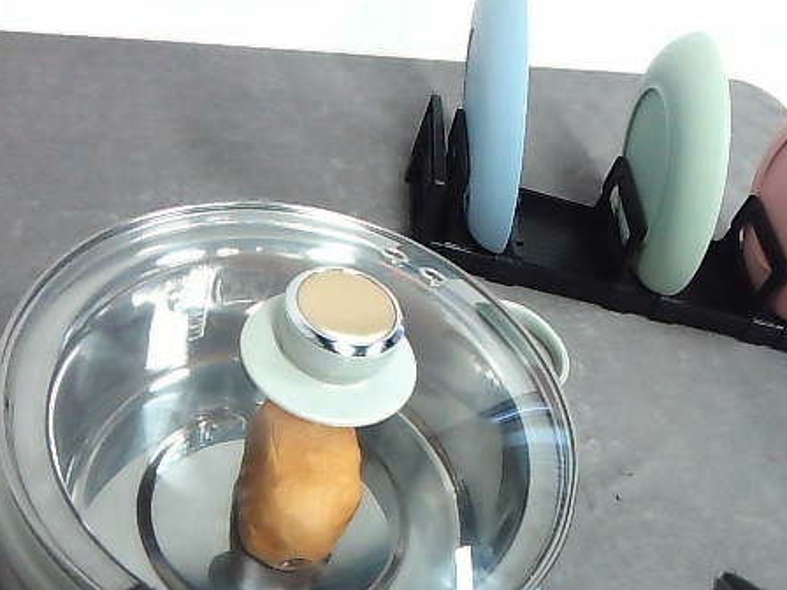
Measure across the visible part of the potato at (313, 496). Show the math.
Real span ≈ 5.7 cm
Endpoints: (240, 477), (357, 508)
Apparent span = sqrt((357 - 240)^2 + (508 - 477)^2) = 121 px
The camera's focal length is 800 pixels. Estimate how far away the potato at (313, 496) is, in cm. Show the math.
Depth = focal length * real span / apparent span = 800 * 5.7 / 121 = 37.7 cm
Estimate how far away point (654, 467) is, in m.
0.585
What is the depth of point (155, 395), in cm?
40.4
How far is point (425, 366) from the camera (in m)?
0.430
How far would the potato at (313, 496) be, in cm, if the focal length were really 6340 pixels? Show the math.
Depth = focal length * real span / apparent span = 6340 * 5.7 / 121 = 298.7 cm
